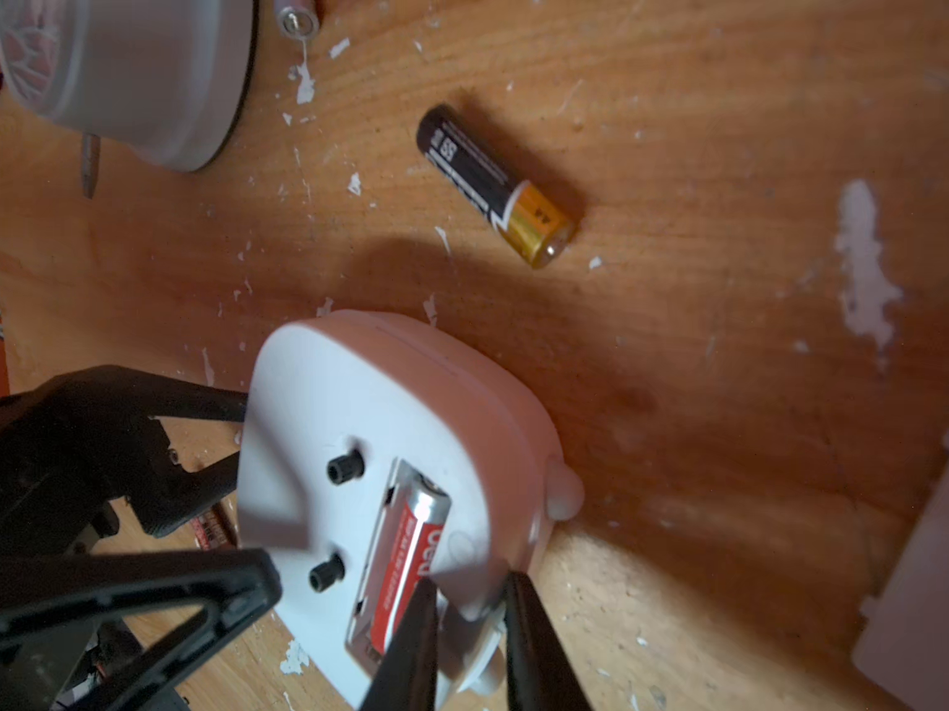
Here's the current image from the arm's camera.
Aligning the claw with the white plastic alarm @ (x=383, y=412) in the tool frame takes two centimetres left and three centimetres up.
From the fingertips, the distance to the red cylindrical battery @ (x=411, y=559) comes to two centimetres.
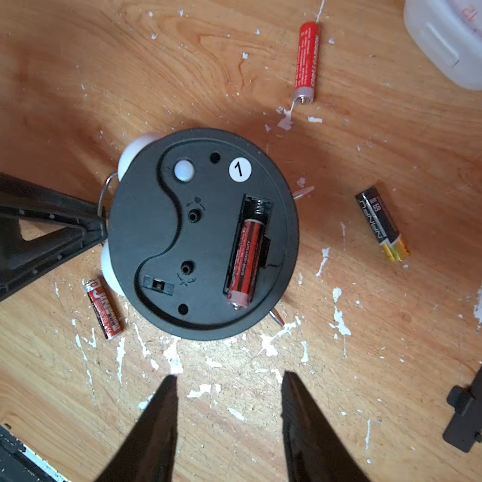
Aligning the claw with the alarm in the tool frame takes three centimetres left and two centimetres up.
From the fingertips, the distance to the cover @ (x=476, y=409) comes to nineteen centimetres.
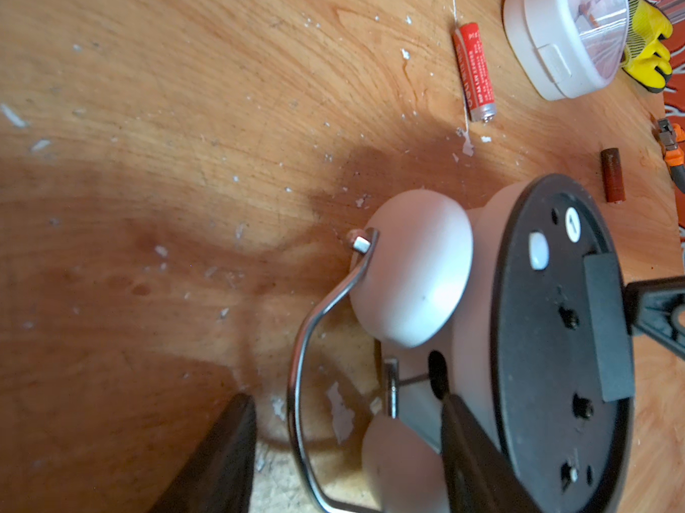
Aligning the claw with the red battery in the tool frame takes six centimetres right and seven centimetres up.
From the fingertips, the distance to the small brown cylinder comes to thirty-four centimetres.
